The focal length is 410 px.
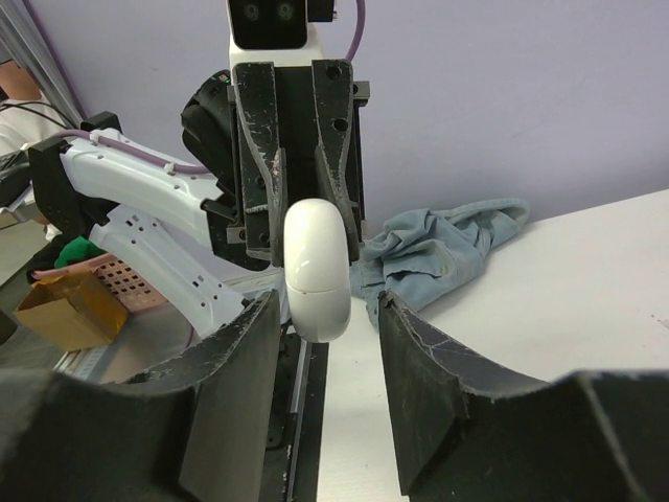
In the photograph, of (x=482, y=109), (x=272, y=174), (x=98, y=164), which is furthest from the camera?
(x=482, y=109)

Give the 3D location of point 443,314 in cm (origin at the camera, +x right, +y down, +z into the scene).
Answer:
(16.4, 9.3, 61.2)

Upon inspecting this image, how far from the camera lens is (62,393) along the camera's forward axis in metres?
0.03

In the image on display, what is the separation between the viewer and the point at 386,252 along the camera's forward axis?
0.69 m

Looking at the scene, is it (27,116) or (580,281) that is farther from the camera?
(27,116)

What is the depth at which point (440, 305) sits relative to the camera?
627 millimetres

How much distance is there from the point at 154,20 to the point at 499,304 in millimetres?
670

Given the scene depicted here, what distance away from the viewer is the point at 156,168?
388mm

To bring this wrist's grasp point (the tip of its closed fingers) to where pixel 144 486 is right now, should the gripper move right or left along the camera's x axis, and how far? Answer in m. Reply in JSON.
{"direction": "left", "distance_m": 0.021}

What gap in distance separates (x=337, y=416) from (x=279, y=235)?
0.44 meters

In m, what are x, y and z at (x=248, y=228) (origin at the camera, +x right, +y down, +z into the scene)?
(-0.045, -0.012, 0.211)

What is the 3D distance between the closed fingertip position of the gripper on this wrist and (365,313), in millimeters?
534

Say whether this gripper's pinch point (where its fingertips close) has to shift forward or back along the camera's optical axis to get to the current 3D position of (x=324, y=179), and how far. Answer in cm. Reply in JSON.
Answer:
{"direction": "forward", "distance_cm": 2.7}

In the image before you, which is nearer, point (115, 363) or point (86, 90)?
point (86, 90)

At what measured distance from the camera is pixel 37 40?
632 millimetres

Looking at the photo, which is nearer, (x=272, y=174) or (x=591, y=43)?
(x=272, y=174)

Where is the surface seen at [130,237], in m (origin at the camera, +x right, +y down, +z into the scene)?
(-0.235, -0.017, 0.466)

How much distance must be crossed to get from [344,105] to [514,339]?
44.5cm

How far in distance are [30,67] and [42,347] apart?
2.59 meters

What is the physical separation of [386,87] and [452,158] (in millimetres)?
168

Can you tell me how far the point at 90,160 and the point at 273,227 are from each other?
32.9 cm

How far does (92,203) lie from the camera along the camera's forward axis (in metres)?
0.44

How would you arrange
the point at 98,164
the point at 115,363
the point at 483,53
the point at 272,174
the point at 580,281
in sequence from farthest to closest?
the point at 115,363 → the point at 483,53 → the point at 580,281 → the point at 98,164 → the point at 272,174

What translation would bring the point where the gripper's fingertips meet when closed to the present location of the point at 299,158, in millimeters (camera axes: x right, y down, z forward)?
(-17, -67, 71)

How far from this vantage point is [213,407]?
2.51 inches

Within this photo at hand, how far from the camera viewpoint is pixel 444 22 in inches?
23.15

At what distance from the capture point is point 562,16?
1.889 feet
